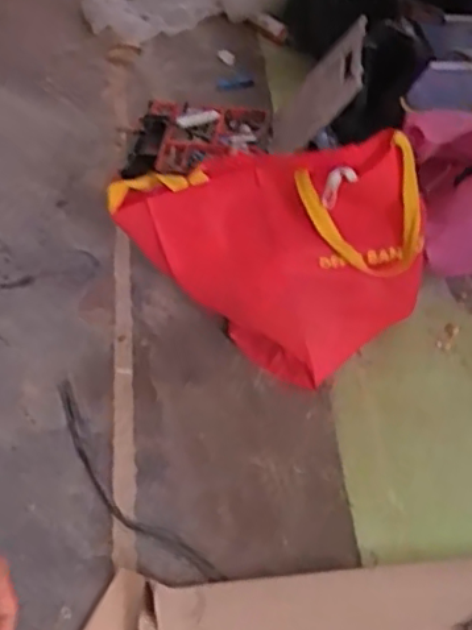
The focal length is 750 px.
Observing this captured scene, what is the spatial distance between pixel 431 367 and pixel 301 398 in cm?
24.9

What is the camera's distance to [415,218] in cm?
119.6

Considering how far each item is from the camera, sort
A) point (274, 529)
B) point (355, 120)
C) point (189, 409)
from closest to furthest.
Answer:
point (274, 529) < point (189, 409) < point (355, 120)

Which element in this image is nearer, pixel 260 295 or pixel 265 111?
pixel 260 295

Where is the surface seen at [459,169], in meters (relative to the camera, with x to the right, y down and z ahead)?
(0.442, -0.288, 1.458)

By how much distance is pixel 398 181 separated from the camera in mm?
1154

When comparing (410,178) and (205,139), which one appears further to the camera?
(205,139)

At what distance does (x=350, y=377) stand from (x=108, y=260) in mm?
551

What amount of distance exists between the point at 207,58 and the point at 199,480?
139.0cm

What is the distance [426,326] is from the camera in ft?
4.440

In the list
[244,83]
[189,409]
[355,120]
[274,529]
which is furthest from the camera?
[244,83]

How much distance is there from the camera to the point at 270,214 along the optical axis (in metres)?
1.240

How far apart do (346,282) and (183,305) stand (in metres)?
0.329

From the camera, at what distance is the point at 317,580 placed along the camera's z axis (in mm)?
1011

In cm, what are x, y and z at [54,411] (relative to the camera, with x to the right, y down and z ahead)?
(-29.6, 15.9, 123.6)

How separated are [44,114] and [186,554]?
1362mm

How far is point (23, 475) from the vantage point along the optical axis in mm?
1152

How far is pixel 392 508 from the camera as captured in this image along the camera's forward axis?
110.1 cm

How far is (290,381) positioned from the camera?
127.3 centimetres

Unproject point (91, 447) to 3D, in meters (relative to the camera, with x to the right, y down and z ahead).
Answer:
(-0.228, 0.210, 1.189)

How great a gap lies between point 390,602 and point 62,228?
978 mm

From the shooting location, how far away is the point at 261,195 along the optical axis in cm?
124.0

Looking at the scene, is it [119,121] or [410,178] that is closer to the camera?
[410,178]
